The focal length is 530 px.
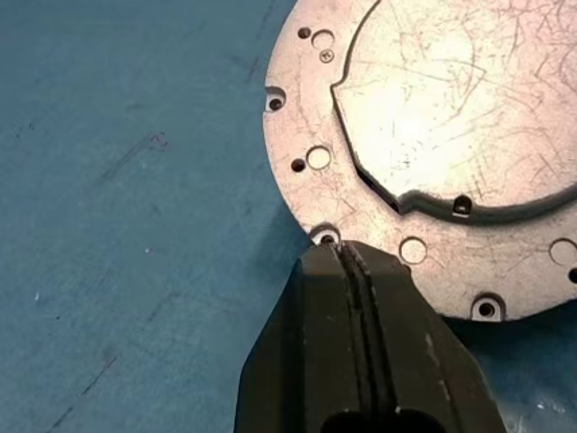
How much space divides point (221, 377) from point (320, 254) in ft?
0.145

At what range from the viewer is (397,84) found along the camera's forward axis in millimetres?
114

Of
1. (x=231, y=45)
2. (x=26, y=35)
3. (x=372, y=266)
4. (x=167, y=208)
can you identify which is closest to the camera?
(x=372, y=266)

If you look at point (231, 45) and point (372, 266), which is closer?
point (372, 266)

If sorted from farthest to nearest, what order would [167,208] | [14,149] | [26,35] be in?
[26,35] → [14,149] → [167,208]

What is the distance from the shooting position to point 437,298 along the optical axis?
3.99 inches

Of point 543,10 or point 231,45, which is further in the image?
point 231,45

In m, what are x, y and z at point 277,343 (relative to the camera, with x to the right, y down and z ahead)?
(-0.002, 0.017, 0.072)

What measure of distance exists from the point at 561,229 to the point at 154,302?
96mm

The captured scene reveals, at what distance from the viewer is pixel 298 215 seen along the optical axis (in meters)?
0.113

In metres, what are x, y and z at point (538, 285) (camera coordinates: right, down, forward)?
(0.047, 0.013, 0.099)

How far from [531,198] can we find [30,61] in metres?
0.214

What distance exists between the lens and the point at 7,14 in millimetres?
263

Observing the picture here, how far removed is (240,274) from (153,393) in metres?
0.036

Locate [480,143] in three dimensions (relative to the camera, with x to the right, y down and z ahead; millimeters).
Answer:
(39, -15, 106)

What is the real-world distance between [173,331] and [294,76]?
68 mm

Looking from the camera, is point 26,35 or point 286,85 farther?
point 26,35

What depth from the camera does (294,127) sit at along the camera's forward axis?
0.391 feet

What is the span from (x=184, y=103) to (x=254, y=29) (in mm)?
53

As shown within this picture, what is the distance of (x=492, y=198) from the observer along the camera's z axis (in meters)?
0.102

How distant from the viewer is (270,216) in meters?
0.151

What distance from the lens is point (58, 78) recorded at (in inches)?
8.46

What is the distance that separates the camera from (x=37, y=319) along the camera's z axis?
0.454 ft
